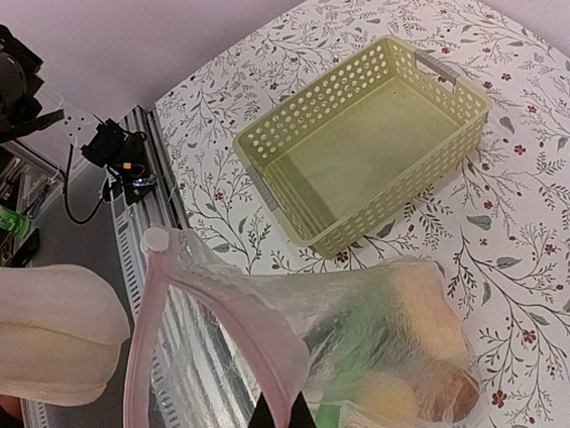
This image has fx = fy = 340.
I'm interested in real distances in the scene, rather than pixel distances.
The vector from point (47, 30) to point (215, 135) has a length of 47.3 centimetres.
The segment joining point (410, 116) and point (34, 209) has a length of 100.2 centimetres.
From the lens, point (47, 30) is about 55.7 centimetres away.
